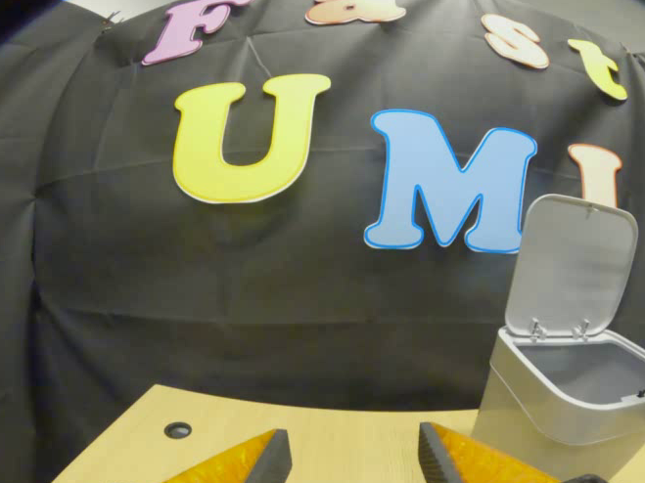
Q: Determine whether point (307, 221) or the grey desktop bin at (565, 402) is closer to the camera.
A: the grey desktop bin at (565, 402)
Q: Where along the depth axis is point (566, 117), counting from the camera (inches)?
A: 24.3 in
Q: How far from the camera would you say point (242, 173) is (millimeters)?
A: 635 mm
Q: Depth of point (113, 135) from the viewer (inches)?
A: 25.4 in
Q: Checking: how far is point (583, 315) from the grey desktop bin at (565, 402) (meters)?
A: 0.242 m
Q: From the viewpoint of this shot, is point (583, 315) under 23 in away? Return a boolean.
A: true
